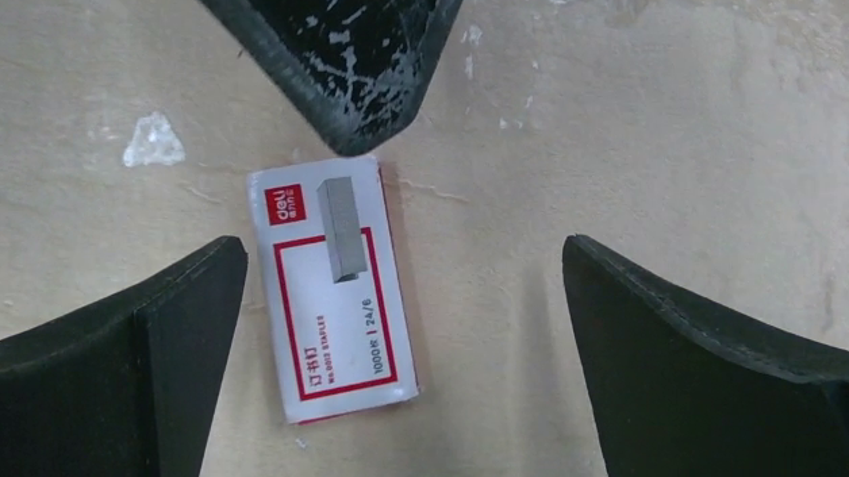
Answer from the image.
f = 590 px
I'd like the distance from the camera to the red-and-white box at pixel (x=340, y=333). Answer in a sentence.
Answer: That's 159 millimetres.
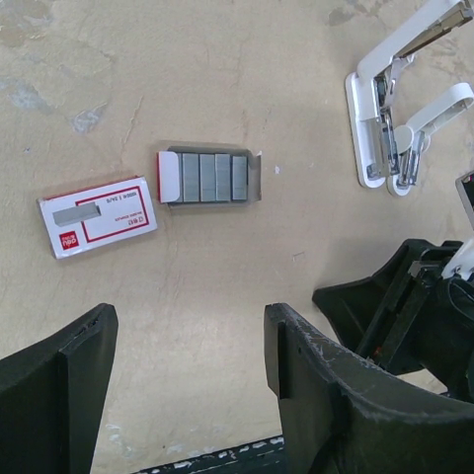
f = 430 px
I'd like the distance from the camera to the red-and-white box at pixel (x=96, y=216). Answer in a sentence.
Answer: That's 267 millimetres.
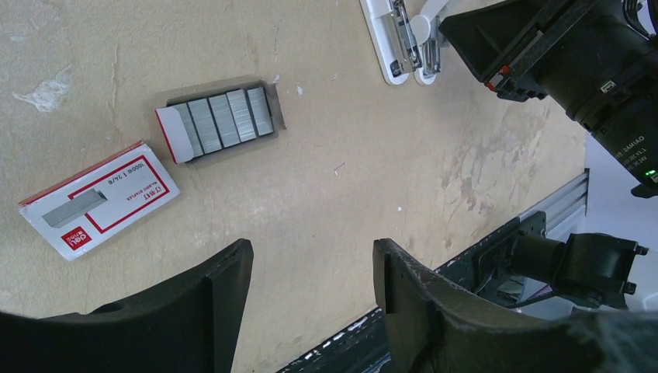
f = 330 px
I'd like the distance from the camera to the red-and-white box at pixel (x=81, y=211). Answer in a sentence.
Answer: That's 181 millimetres.
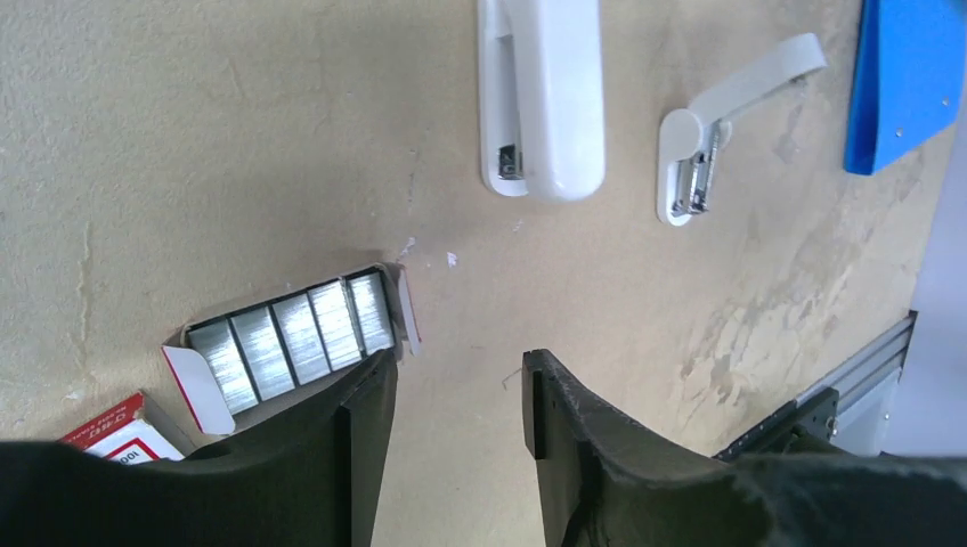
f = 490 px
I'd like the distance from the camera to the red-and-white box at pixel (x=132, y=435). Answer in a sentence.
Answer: That's 149 millimetres.
